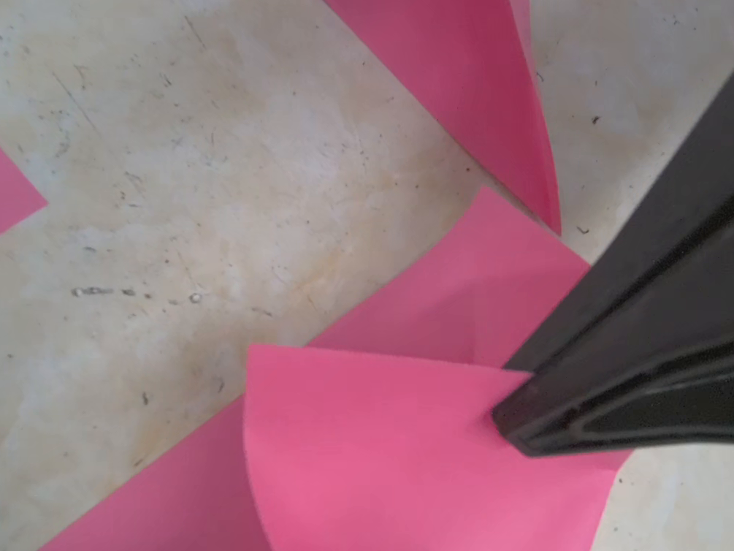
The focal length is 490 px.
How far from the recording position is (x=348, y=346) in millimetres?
155

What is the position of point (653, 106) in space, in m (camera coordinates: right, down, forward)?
(0.130, -0.070, 0.232)

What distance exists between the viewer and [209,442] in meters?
0.136

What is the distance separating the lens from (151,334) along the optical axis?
5.62 inches

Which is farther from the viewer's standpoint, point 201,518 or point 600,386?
point 201,518

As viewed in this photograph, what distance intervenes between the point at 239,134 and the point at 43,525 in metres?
0.122

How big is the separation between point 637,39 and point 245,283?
0.703 feet

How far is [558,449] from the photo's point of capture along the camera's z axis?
0.321 ft

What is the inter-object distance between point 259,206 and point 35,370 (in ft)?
0.255

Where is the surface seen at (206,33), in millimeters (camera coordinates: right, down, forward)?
(-55, -75, 184)

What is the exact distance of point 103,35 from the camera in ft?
0.569

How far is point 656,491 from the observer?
0.544 ft

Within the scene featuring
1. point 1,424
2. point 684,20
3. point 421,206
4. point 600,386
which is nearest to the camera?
point 600,386

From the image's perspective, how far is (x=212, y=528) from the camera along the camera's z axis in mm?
127

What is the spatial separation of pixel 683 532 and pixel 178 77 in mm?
230

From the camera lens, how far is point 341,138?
0.183 metres

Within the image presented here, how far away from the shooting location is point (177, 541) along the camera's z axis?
0.124 meters

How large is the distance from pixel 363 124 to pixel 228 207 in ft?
0.191

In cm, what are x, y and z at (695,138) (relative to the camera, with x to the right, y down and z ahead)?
(4.9, -1.8, 7.5)

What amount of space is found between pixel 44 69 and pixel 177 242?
0.212 ft

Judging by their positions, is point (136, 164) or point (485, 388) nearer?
point (485, 388)

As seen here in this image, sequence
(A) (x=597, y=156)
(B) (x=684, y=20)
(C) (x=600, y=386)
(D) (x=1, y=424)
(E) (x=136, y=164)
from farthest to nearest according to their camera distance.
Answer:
(B) (x=684, y=20), (A) (x=597, y=156), (E) (x=136, y=164), (D) (x=1, y=424), (C) (x=600, y=386)
